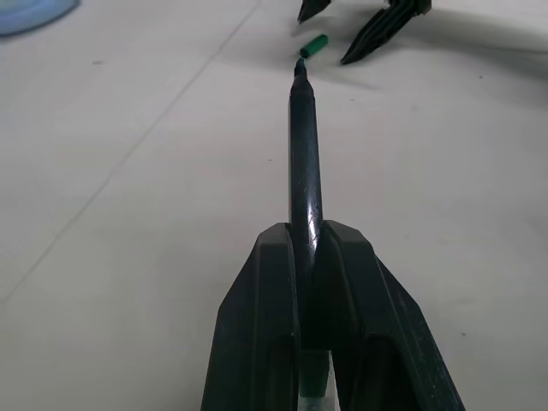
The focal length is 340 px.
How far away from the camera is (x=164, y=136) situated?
273 mm

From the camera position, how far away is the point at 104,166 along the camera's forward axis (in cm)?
26.0

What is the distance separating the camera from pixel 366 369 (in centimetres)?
6.1

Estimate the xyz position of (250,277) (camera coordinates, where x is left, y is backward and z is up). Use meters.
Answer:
(0.005, -0.069, -0.015)

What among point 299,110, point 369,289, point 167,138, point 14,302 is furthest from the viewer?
point 167,138

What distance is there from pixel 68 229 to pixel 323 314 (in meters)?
0.211

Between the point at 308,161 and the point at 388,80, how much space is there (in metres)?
0.216

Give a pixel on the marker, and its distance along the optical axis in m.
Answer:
(304, 154), 0.101 m

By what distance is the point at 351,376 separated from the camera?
0.207 feet

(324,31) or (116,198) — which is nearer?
(116,198)

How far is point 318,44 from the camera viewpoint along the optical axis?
12.21 inches

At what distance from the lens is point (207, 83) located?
12.19 inches

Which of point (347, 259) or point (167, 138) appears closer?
point (347, 259)

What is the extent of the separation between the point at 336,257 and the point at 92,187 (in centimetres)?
23.0

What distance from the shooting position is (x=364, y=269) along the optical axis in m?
0.068

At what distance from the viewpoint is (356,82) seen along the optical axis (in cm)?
28.0

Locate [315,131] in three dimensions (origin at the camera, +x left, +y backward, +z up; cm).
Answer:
(-1.3, -10.7, 2.4)
